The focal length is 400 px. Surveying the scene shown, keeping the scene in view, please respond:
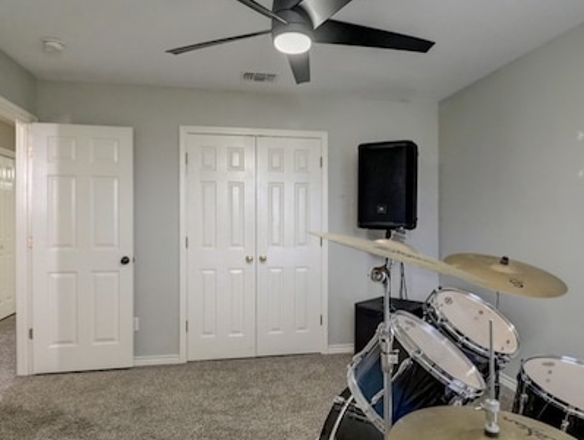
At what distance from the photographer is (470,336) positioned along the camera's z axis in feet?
5.62

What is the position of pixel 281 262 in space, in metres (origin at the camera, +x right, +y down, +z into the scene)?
(-0.09, 0.39, 3.68)

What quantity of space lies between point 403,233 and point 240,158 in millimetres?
1568

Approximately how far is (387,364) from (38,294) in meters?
3.05

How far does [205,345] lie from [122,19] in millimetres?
2569

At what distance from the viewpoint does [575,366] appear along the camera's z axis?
1.50m

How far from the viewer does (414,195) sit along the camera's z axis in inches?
133

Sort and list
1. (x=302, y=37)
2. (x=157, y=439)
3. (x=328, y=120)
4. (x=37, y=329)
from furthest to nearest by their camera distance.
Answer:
(x=328, y=120)
(x=37, y=329)
(x=157, y=439)
(x=302, y=37)

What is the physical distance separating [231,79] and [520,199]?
2383 mm

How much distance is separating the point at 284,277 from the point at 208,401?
1.29 m

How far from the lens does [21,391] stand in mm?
2885

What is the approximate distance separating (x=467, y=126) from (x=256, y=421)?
2868mm

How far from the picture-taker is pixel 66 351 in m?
3.23

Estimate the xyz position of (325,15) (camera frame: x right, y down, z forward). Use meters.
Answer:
(0.13, -0.80, 1.57)

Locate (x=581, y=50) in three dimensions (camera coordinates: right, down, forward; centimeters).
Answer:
(172, -101, 238)

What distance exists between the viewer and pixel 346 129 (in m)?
3.80

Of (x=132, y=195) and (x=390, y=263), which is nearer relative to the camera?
(x=390, y=263)

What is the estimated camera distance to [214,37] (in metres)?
2.57

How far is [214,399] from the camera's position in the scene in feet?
9.05

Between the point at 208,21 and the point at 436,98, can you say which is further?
the point at 436,98

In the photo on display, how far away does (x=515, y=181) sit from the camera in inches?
115

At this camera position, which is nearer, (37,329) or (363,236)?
(37,329)

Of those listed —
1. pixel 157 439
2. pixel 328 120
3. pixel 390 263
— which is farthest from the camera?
pixel 328 120
